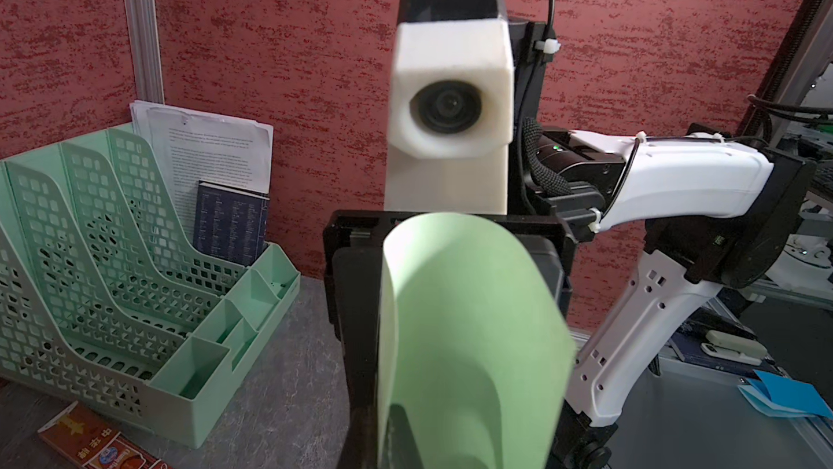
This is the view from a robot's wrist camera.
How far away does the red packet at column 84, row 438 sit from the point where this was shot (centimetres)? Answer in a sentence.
The red packet at column 84, row 438 lies at roughly 48.3 centimetres from the camera.
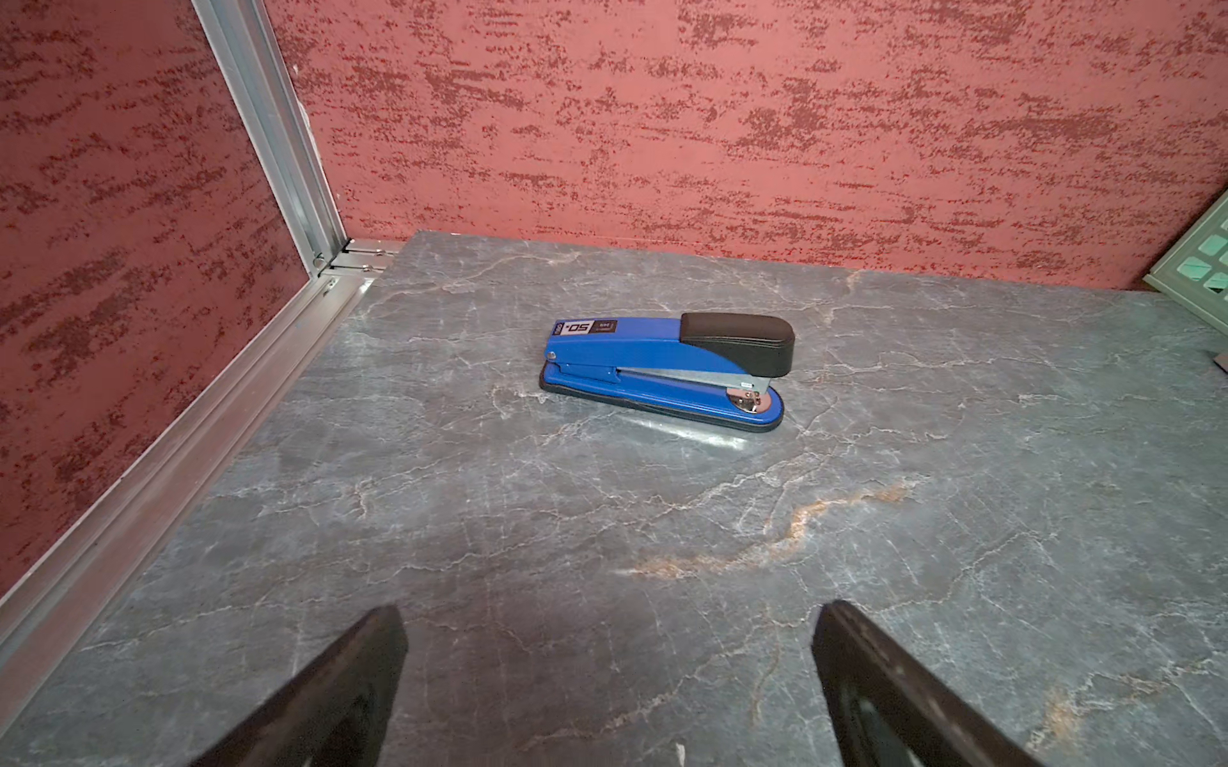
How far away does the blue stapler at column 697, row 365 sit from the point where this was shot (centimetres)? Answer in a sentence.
The blue stapler at column 697, row 365 lies at roughly 25.0 centimetres from the camera.
